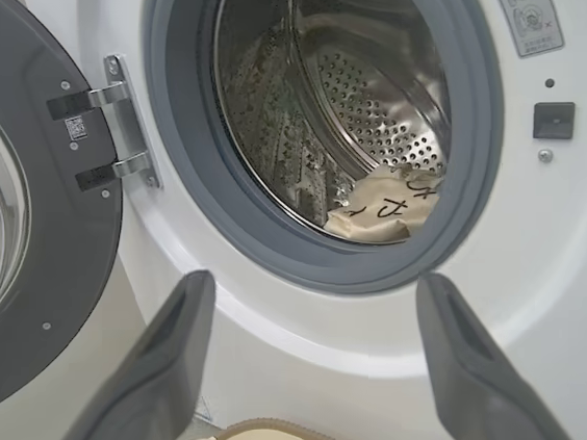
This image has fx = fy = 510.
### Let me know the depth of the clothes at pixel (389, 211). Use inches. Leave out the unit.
21.0

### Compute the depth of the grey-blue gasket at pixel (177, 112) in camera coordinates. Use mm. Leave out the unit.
520

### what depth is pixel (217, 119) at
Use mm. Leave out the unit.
581

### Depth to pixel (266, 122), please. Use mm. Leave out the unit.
788

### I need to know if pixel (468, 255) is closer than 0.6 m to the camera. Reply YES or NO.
YES

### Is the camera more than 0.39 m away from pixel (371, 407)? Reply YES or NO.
YES

